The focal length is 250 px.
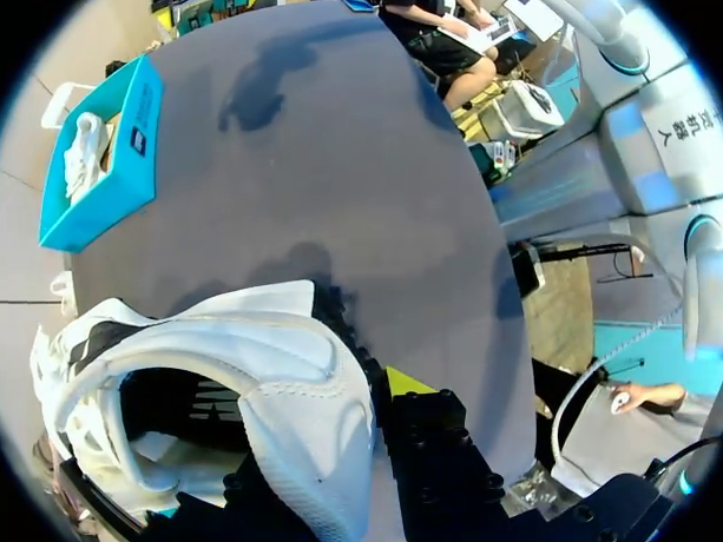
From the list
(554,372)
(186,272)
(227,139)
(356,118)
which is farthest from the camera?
(554,372)

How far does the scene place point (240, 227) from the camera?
0.37 metres

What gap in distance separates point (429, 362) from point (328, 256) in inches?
10.04

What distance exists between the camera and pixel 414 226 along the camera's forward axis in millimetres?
425

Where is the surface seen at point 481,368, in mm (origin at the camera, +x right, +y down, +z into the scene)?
(240, 195, 431)

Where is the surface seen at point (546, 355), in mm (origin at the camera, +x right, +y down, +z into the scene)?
(1350, 614, 1377)

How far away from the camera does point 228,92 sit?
37.8 centimetres

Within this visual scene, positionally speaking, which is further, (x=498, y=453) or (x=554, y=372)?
(x=554, y=372)

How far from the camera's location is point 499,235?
461 mm

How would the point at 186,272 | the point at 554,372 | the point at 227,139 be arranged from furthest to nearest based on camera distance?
the point at 554,372, the point at 227,139, the point at 186,272

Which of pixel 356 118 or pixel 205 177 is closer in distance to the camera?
pixel 205 177

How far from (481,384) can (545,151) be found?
698 mm

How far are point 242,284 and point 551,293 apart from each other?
6.207 ft

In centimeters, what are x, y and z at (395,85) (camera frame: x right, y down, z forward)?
(7.6, -42.2, 44.8)

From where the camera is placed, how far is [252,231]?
374 millimetres

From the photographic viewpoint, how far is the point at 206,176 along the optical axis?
36.3 centimetres

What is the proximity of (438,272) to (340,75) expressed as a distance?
0.47m

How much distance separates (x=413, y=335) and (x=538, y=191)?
22.62 inches

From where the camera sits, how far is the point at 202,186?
360 millimetres

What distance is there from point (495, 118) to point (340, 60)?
1.38m

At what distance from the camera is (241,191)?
37.4 centimetres

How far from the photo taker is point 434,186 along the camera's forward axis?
44.0 cm
